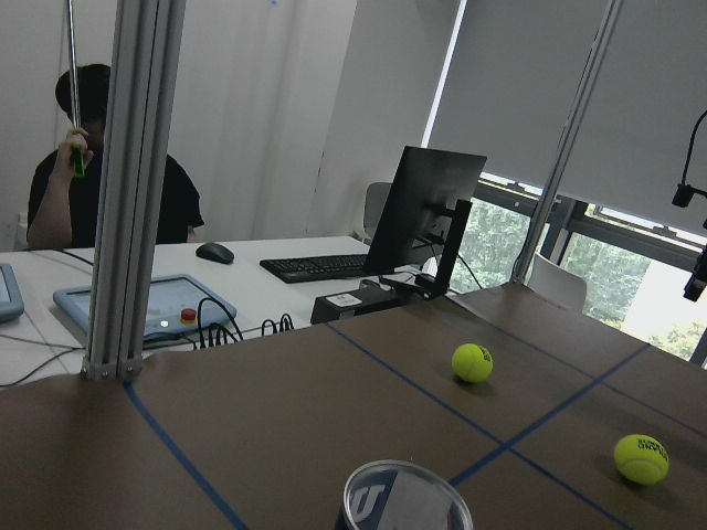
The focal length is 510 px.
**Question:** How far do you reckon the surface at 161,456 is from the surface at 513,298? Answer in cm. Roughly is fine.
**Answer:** around 118 cm

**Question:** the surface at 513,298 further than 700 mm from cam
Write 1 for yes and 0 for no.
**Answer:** 1

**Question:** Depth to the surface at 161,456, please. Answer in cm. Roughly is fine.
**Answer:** around 63 cm

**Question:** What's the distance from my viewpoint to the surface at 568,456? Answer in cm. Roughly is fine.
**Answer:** around 82 cm

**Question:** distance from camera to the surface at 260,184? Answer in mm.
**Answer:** around 2802 mm

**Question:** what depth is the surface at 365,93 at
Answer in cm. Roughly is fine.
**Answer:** around 255 cm

